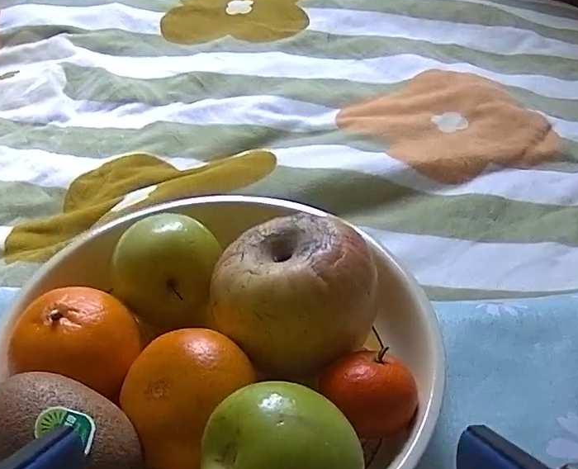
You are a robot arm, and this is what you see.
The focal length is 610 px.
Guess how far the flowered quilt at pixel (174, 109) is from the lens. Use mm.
855 millimetres
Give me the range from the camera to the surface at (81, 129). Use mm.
829 millimetres
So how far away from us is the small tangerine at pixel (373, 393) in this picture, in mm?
227 millimetres
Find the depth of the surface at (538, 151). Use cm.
73.5 centimetres
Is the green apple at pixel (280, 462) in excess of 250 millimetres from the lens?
nope
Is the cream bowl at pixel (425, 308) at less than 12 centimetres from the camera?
nope
